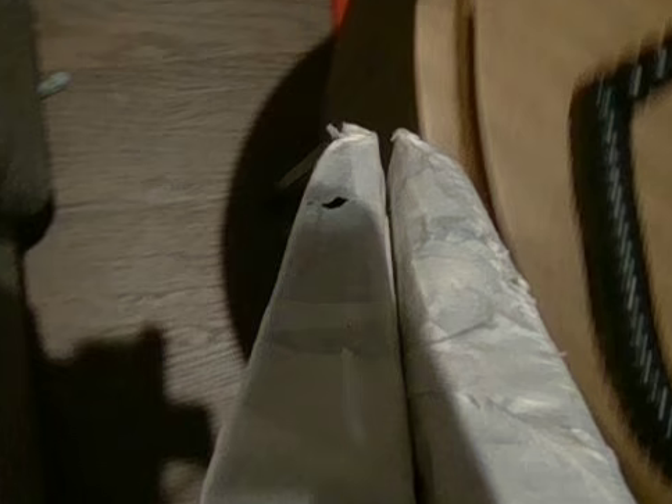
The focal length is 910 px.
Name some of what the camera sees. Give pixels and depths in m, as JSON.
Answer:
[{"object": "wooden floor", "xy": [142, 97], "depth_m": 0.820}]

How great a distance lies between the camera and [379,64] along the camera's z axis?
0.283m

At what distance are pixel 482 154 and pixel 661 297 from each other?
0.067 m

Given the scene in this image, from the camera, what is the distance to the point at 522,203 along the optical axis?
26.5 cm

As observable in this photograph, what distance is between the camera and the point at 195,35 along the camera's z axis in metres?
0.825

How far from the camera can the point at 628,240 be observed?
0.849ft

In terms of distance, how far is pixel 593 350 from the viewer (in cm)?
26.6

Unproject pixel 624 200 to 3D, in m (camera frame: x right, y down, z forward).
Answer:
(0.081, -0.015, 0.260)

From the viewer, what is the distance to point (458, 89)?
26.2cm

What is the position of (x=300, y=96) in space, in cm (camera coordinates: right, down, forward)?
(-3.2, -14.4, 83.7)

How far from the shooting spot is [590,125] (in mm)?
262

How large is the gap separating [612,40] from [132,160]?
0.609 metres

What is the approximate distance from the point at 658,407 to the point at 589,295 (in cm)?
3.5

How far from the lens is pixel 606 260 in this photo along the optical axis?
259 millimetres
